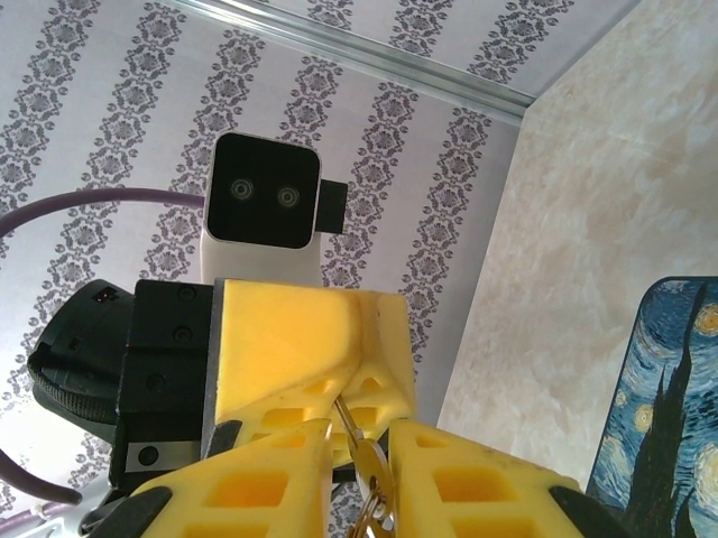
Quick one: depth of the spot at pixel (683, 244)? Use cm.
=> Approx. 28.6 centimeters
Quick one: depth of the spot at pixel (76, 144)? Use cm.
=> Approx. 69.8 centimeters
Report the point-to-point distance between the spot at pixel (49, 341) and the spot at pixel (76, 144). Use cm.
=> Approx. 63.2 centimeters
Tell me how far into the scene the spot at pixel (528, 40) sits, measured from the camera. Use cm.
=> Approx. 60.5 centimeters
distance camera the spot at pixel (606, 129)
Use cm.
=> Approx. 43.0 centimeters
